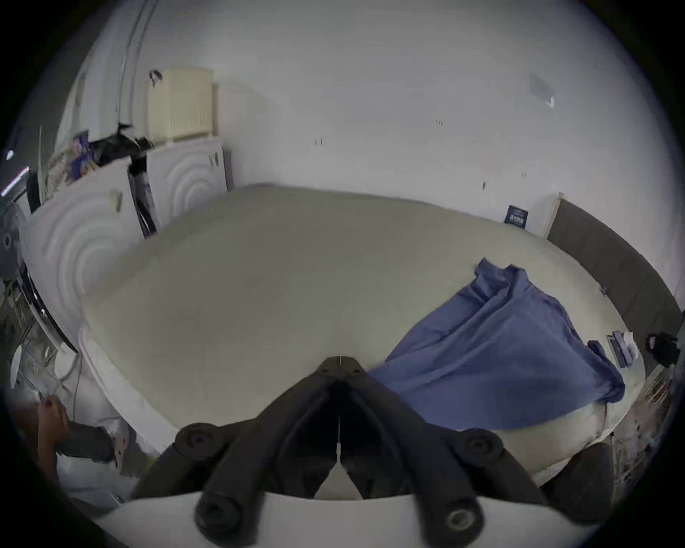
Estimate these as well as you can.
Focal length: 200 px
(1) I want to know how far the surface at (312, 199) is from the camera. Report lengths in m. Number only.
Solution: 0.88
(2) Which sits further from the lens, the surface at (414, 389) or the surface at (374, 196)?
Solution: surface at (374, 196)
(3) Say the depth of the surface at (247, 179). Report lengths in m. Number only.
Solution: 1.16
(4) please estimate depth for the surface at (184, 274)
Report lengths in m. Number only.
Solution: 0.38
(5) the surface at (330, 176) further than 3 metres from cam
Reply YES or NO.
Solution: NO
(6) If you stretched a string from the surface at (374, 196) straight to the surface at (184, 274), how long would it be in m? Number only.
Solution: 0.92
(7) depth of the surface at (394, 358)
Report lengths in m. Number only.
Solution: 0.26
